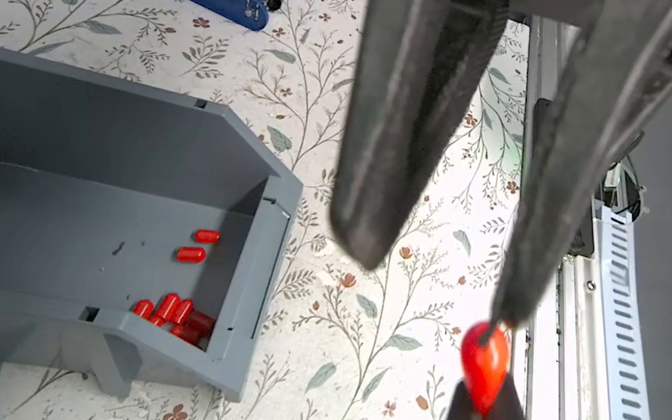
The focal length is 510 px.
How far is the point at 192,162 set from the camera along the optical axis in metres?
0.438

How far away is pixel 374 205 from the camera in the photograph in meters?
0.078

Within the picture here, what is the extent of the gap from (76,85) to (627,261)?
504 millimetres

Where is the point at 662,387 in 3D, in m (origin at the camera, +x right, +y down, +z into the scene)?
(0.296, 0.156, 0.436)

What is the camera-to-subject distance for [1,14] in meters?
0.563

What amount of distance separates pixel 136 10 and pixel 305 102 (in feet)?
0.663

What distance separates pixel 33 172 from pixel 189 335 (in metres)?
0.184

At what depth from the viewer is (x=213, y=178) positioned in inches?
17.71

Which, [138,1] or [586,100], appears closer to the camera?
[586,100]

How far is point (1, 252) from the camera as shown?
0.449 meters

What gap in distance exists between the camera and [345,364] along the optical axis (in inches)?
16.87

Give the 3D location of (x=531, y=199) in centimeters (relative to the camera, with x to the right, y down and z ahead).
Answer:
(2.7, -0.1, 6.9)

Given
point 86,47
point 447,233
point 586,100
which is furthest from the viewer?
point 86,47

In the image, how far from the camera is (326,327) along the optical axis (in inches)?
17.39

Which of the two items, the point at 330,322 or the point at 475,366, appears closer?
the point at 475,366

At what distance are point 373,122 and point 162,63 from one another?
0.531 meters

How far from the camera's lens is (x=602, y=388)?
431 mm

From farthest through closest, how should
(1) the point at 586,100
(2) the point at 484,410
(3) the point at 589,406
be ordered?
(3) the point at 589,406 > (2) the point at 484,410 > (1) the point at 586,100

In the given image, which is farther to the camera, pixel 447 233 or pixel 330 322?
pixel 447 233

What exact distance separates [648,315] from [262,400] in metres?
0.358

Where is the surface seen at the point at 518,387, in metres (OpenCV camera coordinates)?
(0.154, 0.138, 0.429)

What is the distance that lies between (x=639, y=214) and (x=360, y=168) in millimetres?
568

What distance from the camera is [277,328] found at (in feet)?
1.440
